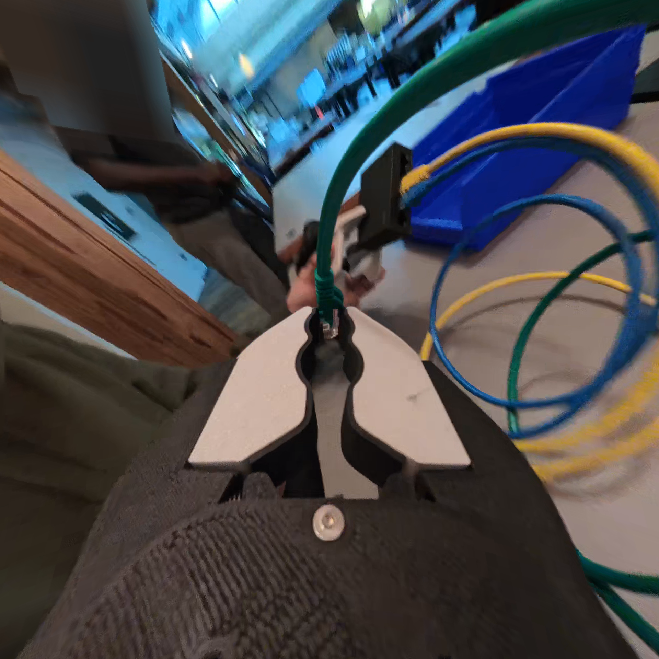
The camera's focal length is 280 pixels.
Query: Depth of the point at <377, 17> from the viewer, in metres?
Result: 4.17 metres
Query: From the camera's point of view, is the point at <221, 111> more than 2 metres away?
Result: yes
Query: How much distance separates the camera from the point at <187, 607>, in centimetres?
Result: 4 centimetres
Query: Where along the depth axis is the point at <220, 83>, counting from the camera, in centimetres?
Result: 475 centimetres
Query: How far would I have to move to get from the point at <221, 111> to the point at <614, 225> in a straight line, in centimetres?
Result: 621 centimetres
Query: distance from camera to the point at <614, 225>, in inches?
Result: 7 inches
